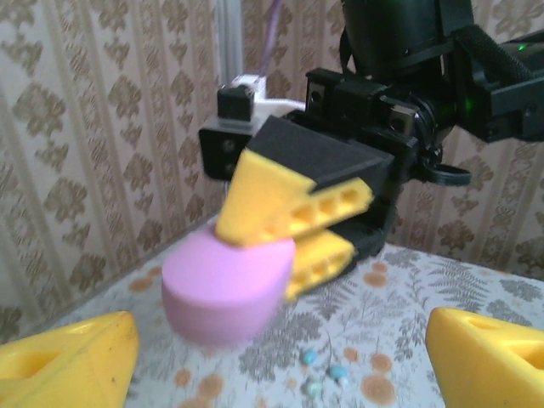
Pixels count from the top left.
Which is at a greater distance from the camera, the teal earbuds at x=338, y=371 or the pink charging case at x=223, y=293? The more distant is the teal earbuds.
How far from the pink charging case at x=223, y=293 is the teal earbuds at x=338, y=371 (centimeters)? About 36.7 cm apart.
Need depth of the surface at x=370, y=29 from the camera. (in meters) Its depth is about 0.197 m.
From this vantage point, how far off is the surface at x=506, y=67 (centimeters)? 18.2 cm from the camera.
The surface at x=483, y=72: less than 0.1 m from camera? No.
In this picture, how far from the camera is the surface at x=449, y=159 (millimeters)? It's 636 mm away.
